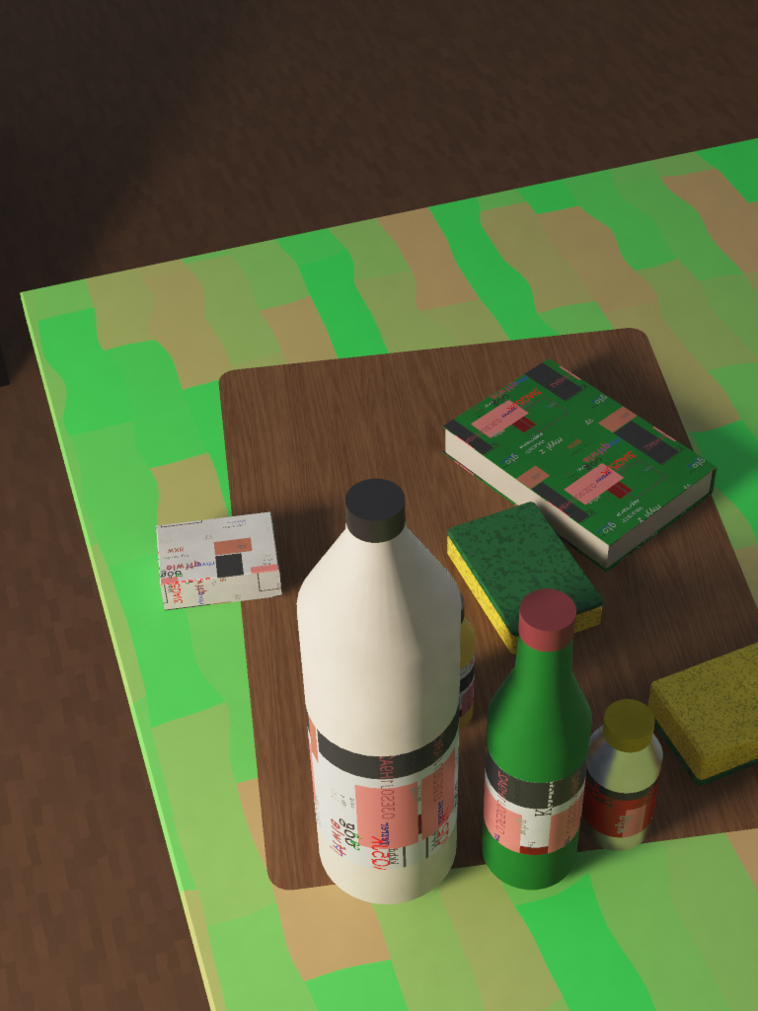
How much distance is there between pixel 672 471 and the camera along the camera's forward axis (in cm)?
120.3

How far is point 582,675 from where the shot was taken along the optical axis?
1103 mm

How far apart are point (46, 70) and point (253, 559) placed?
2645mm

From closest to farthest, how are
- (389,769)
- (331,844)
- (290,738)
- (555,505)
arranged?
(389,769), (331,844), (290,738), (555,505)

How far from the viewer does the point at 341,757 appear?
2.896ft

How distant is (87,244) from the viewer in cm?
304.7

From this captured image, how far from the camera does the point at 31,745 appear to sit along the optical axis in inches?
87.13

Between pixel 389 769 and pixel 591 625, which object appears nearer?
pixel 389 769

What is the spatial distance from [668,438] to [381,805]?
1.485 ft

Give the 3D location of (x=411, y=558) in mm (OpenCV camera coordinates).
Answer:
(16, 27, 807)

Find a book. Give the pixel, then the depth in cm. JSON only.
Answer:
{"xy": [579, 462], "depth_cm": 121.2}

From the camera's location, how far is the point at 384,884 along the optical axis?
3.163ft

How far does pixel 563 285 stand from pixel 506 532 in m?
0.338

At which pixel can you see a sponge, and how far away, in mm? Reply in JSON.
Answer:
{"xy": [519, 567], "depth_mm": 1141}

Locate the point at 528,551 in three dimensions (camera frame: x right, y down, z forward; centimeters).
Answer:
(10.9, 3.3, 115.1)

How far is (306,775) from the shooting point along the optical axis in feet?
3.445

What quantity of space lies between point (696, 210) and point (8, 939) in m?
1.238

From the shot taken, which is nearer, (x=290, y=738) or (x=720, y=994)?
(x=720, y=994)

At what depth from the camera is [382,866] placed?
3.116ft
